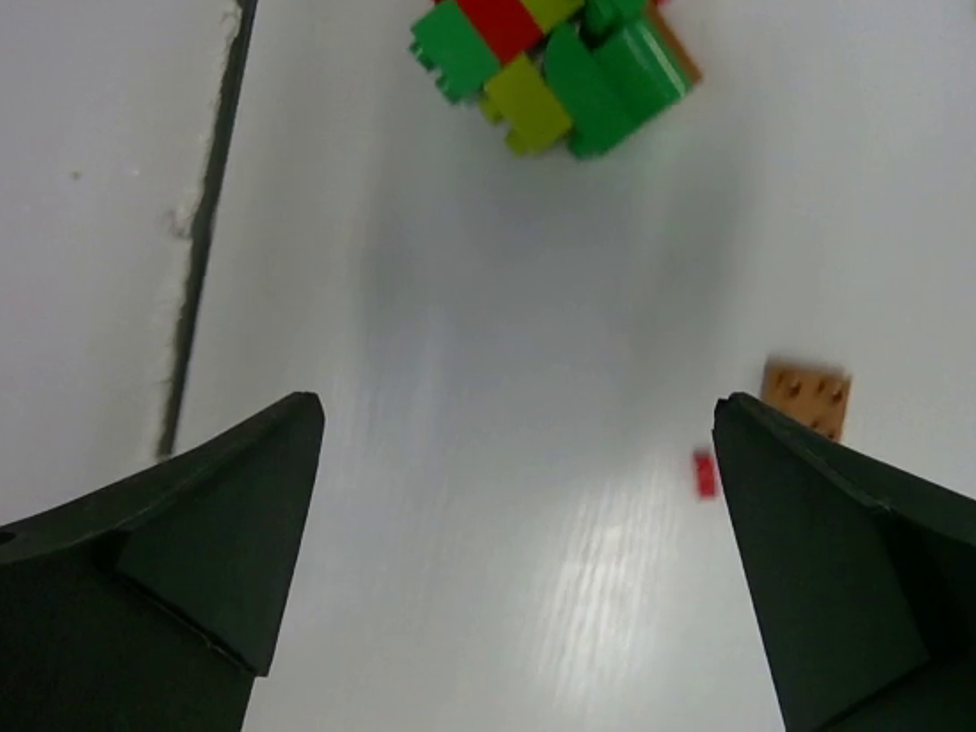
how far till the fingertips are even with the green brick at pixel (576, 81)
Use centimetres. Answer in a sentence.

The gripper's remaining advance to be level with the green brick at pixel (576, 81) is 14.8 cm.

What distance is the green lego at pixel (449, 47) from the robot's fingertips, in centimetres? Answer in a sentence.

Right now, the green lego at pixel (449, 47) is 15.7 cm from the gripper tips.

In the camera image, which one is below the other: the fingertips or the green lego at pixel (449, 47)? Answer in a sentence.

The fingertips appear below the green lego at pixel (449, 47) in the camera image.

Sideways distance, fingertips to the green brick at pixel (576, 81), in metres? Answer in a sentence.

The left/right displacement of the green brick at pixel (576, 81) relative to the tool tip is 0.022 m right.

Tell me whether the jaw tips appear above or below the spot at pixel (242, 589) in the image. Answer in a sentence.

The jaw tips appear above the spot at pixel (242, 589) in the image.

